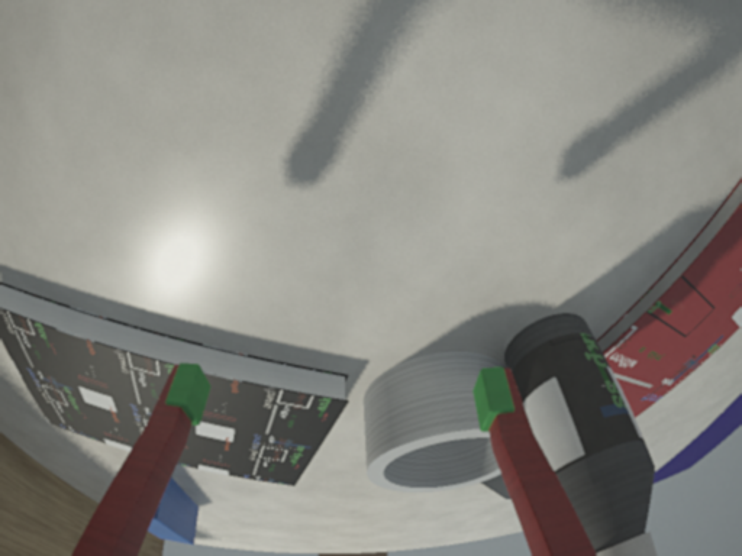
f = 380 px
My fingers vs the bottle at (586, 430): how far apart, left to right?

103 millimeters to the right

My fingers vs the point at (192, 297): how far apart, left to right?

74 millimeters to the left

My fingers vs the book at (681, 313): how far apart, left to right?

204 millimeters to the right

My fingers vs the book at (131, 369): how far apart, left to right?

119 millimeters to the left

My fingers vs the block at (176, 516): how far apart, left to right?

202 millimeters to the left

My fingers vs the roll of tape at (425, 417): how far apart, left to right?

37 millimeters to the right

